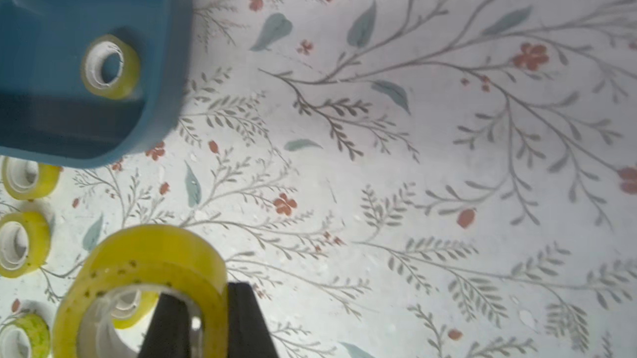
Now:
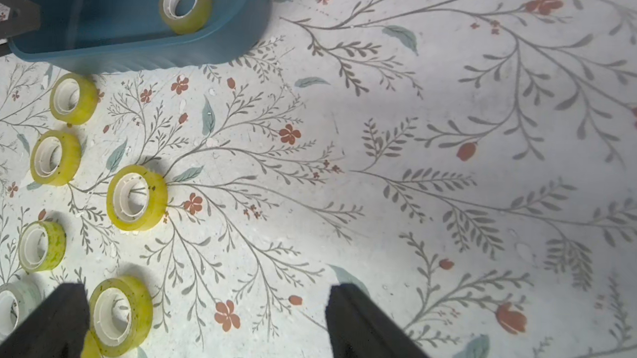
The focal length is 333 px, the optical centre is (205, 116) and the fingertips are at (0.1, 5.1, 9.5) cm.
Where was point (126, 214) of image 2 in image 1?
[117, 308]
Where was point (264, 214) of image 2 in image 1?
[268, 293]
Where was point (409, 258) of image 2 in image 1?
[419, 330]
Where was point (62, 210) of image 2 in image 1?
[38, 299]
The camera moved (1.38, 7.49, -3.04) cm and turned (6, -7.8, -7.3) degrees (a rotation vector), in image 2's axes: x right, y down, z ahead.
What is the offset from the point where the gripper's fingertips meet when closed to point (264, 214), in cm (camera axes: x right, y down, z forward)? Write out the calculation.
Match in image 1: (268, 293)
Lens distortion: small
Corrected for the turn = (268, 293) rotated by (-6, 7.8, 7.3) degrees = (294, 358)
Shift in y = 358 - 214 = 144 px
Pixels from centre = 358 - 116 = 242 px
Depth = (focal length × move down - pixels from centre × move ahead) / shift = (333 × 7.49 - 242 × (-3.04)) / 144 = (2494.17 - (-735.68)) / 144 = 3229.85 / 144 = 22.4 cm
Right of the camera ≈ 4.0 cm
Down from the camera ≈ 6.2 cm
Offset = (right, down, depth) - fingertips = (4.0, 6.2, 22.4) - (0.1, 5.1, 9.5) = (3.9, 1.1, 12.9) cm
Would closing now pinch that exact spot? no
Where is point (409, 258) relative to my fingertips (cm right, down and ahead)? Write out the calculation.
Match in image 1: (419, 330)
Lens distortion: small
Corrected for the turn = (419, 330) rotated by (-6, 7.8, 7.3) degrees = (475, 445)
Shift in y = 445 - 258 = 187 px
Pixels from centre = 445 - 116 = 329 px
Depth = (focal length × move down - pixels from centre × move ahead) / shift = (333 × 7.49 - 329 × (-3.04)) / 187 = (2494.17 - (-1000.16)) / 187 = 3494.33 / 187 = 18.7 cm
Right of the camera ≈ 11.5 cm
Down from the camera ≈ 7.4 cm
Offset = (right, down, depth) - fingertips = (11.5, 7.4, 18.7) - (0.1, 5.1, 9.5) = (11.4, 2.3, 9.2) cm
Would closing now pinch that exact spot? no
